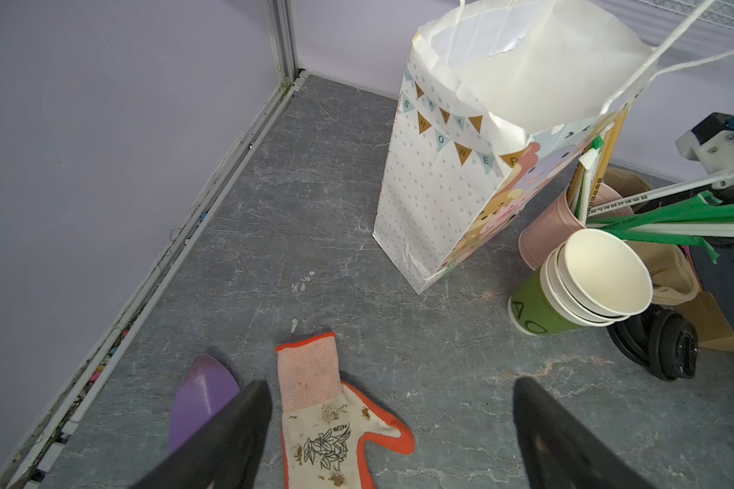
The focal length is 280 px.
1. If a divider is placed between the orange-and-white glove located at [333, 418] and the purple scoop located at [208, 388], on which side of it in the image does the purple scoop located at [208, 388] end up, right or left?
left
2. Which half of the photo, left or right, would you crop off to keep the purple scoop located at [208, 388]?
right
